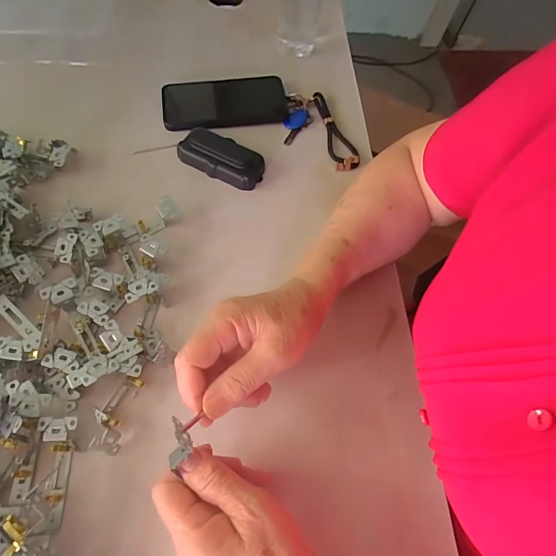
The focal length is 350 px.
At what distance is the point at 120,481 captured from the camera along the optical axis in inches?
11.00

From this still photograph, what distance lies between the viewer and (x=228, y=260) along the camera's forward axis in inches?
15.62

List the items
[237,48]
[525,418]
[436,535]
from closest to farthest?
[525,418]
[436,535]
[237,48]

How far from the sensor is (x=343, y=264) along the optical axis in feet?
1.049

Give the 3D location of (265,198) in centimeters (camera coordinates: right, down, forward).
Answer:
(-1.8, -9.7, 44.2)

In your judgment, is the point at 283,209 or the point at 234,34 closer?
the point at 283,209

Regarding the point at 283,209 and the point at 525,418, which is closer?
the point at 525,418

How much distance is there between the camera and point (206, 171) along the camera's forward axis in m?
0.443

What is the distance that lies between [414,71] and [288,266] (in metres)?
1.967

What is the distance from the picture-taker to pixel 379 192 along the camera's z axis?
35.6cm

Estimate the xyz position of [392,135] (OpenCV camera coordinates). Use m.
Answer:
(0.485, -0.607, 1.612)

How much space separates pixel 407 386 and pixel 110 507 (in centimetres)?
29.3

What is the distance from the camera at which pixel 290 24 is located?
0.571m

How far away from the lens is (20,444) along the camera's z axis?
26.4 centimetres

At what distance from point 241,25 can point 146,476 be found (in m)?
0.666

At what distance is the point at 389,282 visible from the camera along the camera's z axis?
1.260 ft

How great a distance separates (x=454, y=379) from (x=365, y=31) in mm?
2204

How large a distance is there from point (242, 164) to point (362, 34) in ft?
6.429

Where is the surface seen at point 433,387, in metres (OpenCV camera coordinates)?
(0.108, 0.078, 0.247)

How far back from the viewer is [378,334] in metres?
0.369

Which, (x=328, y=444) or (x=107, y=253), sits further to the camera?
(x=107, y=253)

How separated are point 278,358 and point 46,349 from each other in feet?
0.716

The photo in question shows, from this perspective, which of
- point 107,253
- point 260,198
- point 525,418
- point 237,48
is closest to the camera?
point 525,418
